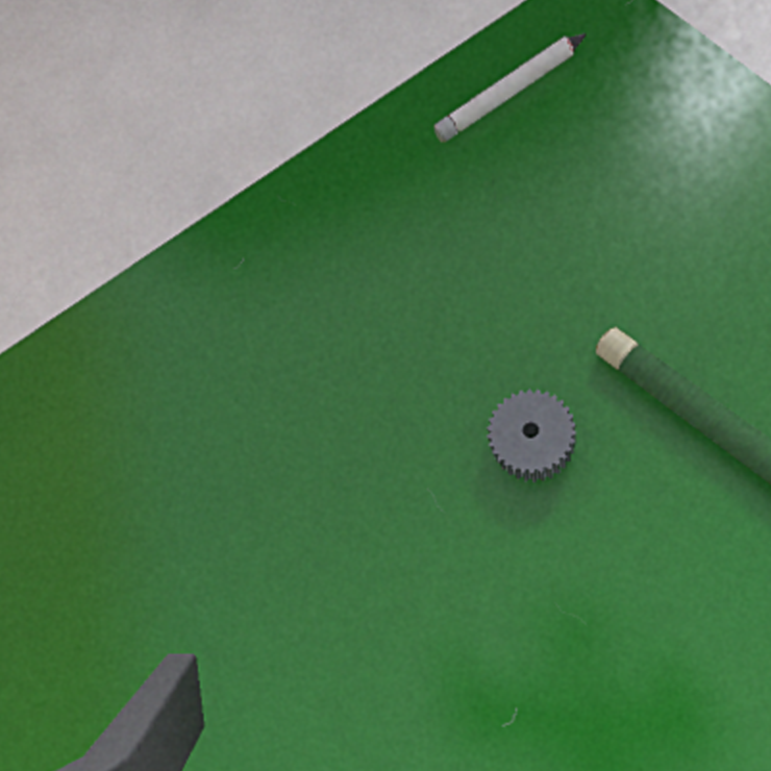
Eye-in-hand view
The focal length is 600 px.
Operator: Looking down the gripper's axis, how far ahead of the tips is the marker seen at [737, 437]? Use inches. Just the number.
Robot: 4.6
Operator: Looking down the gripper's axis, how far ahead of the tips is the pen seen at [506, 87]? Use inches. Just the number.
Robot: 9.3
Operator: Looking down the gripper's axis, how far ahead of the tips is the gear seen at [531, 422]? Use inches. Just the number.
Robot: 5.2
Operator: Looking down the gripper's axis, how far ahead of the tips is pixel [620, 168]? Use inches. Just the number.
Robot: 8.1
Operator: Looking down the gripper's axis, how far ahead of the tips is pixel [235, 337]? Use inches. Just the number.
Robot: 7.9
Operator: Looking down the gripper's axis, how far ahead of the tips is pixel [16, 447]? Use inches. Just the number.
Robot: 7.6
